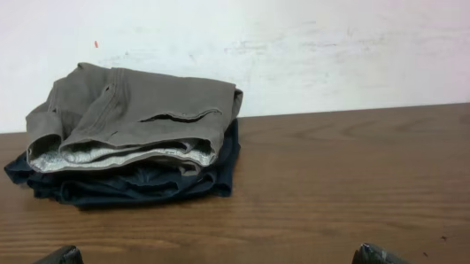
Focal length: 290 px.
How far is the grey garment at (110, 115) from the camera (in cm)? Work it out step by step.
Actual size ≈ 29.9 cm
Endpoints: (27, 119), (238, 110)
Apparent size = √((238 − 27)² + (119 − 110)²) = 211 px
Distance from the camera = focal length × actual size ÷ apparent size = 290 × 29.9 ÷ 211 = 41.1 cm
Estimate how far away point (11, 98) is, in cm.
57.7
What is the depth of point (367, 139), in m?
0.51
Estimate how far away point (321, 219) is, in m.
0.35
